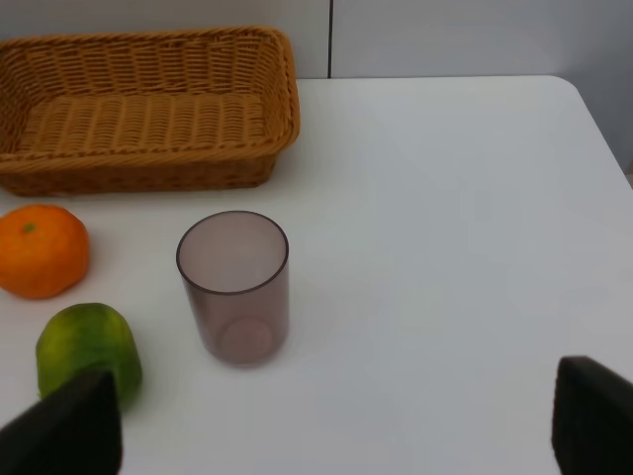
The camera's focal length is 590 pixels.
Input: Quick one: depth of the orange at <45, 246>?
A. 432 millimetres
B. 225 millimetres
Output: A.
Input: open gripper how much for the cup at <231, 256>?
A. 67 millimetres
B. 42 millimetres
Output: A.
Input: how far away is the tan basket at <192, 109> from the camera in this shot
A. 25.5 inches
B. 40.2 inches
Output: A.
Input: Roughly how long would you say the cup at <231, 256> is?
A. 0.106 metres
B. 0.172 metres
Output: A.
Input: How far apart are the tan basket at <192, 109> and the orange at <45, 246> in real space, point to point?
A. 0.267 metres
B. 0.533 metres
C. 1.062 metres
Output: A.
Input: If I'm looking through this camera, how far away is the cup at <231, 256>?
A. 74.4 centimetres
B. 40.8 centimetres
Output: B.
